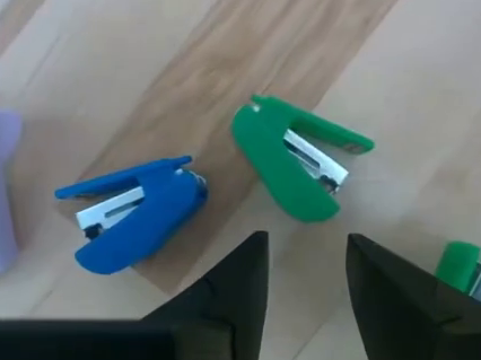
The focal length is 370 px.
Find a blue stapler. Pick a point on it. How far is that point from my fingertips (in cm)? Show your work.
Where the fingertips would meet: pixel (308, 246), depth ≈ 10.9 cm
Blue stapler: pixel (129, 224), depth ≈ 9.9 cm
Ahead = object depth − fingertip depth = 9.9 − 10.9 = -1.0 cm
Right of the fingertips ≈ -4.9 cm
Down from the fingertips ≈ -0.8 cm
Straight-line distance = √(ahead² + right² + down²) = √((-1.0)² + (-4.9)² + (-0.8)²) = 5.1 cm
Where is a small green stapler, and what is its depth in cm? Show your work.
Position in the image: (302, 175)
Opposite edges: (232, 133), (341, 182)
Apparent size = √((341 − 232)² + (182 − 133)²) = 120 px
Actual size ≈ 3.4 cm
Depth = focal length × actual size / apparent size = 370 × 3.4 / 120 = 10.5 cm
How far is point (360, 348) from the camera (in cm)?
11.5
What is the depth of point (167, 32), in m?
0.118
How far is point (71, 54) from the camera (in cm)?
11.7
